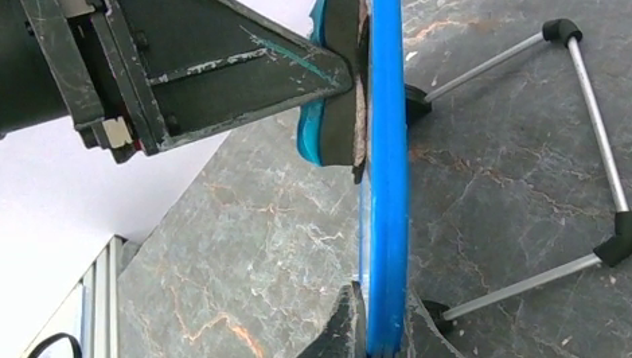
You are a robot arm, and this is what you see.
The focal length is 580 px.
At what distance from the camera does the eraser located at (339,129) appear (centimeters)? 25.0 centimetres
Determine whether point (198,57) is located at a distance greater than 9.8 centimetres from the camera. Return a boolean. True
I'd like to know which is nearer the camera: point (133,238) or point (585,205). Point (585,205)
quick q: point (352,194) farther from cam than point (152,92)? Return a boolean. True
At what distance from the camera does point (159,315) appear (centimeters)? 54.0 centimetres
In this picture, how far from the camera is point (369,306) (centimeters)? 10.2 centimetres
